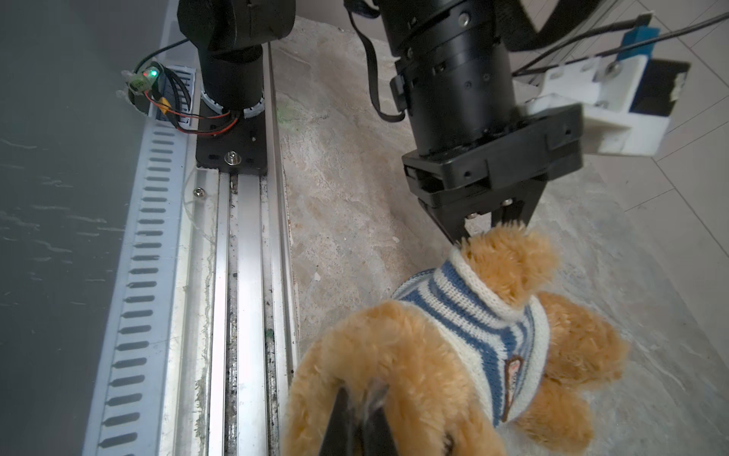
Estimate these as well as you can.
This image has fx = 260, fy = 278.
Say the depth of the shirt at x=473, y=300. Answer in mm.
Roughly 139 millimetres.
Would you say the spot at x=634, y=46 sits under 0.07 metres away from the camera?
No
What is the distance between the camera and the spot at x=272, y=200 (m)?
Its depth is about 0.284 metres.
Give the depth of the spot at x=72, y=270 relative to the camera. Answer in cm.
I'd say 19.8 centimetres.
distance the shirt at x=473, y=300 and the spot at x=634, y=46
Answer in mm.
Roughly 158 millimetres.
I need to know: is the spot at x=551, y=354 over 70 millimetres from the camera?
Yes
